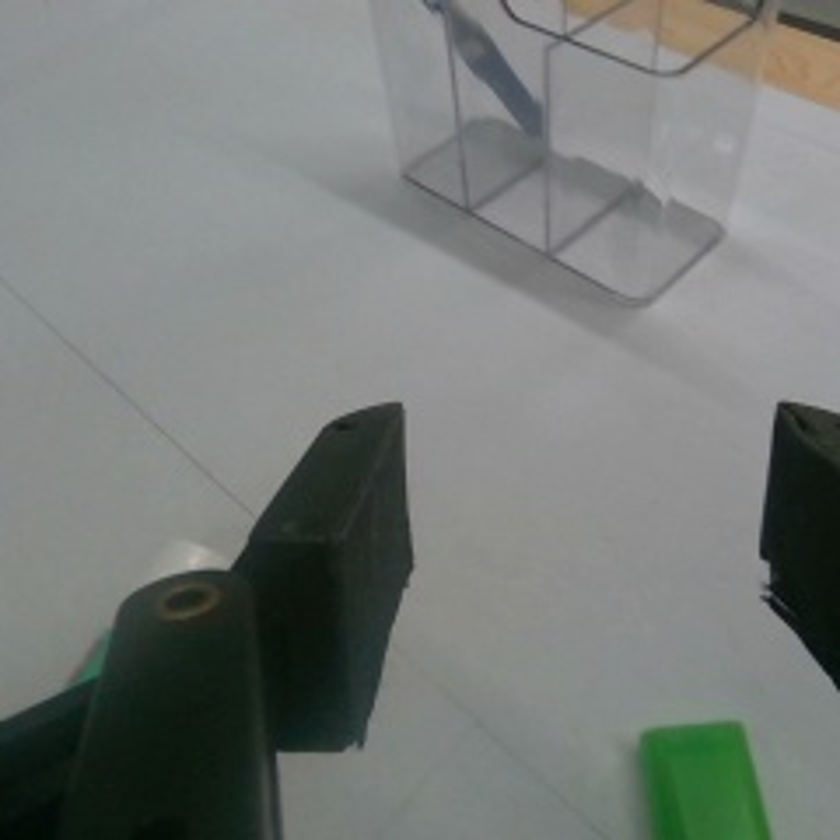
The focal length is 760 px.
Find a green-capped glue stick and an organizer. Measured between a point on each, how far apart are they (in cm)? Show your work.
Green-capped glue stick: at (698, 761), depth ≈ 16.3 cm
Organizer: at (568, 103), depth ≈ 22.5 cm
Offset in the image plane ≈ 16.9 cm
Depth offset = 22.5 - 16.3 = 6.2 cm
Distance = sqrt(offset in the image plane^2 + depth offset^2) = sqrt(16.9^2 + 6.2^2) = 18.0 cm
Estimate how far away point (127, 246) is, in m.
0.297
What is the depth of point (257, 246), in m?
0.294
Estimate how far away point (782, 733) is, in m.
0.180
